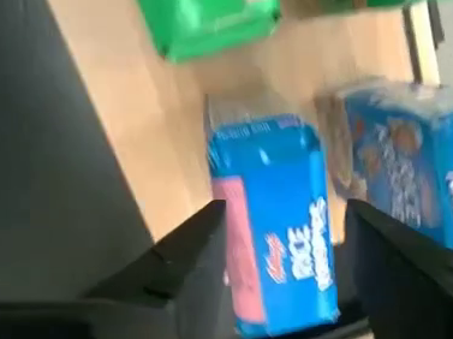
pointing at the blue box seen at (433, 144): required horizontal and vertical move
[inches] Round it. right: 2, up: 0
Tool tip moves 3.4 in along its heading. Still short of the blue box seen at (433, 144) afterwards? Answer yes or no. No
